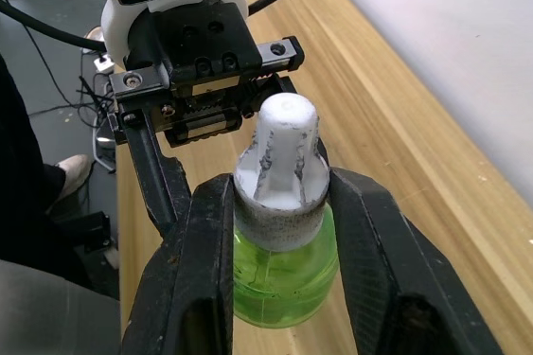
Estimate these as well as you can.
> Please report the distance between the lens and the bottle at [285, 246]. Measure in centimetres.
9.9
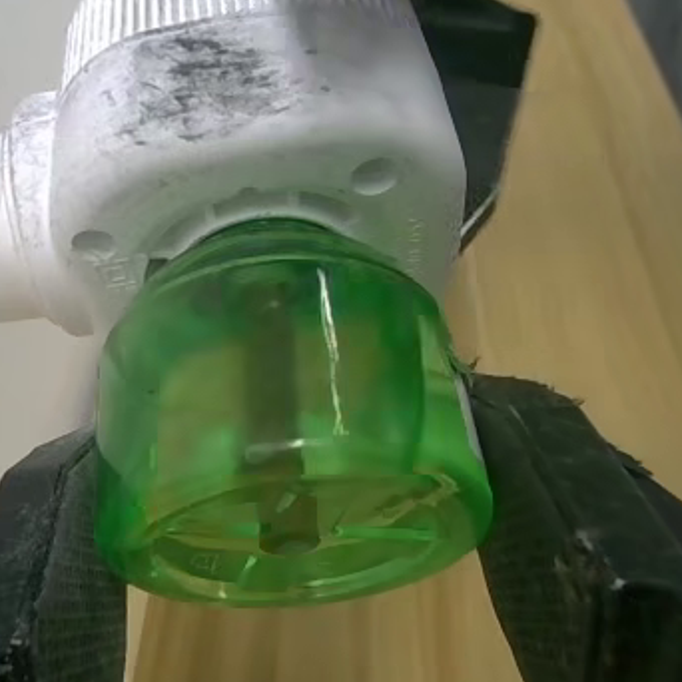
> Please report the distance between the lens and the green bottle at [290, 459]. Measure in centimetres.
7.3
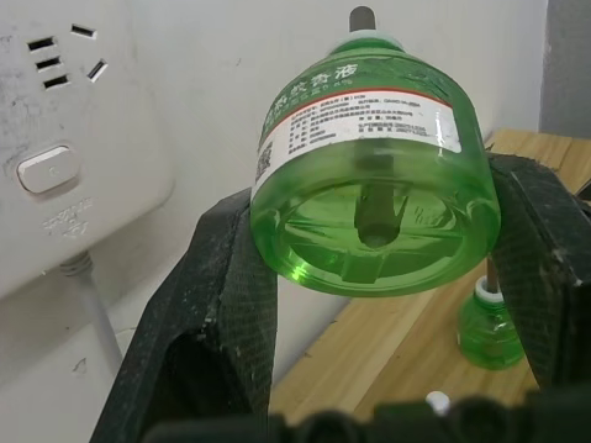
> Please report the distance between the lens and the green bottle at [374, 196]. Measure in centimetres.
7.9
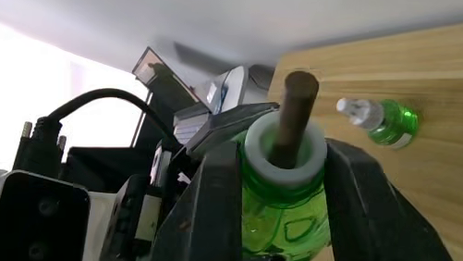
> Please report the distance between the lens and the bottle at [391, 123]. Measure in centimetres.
33.6
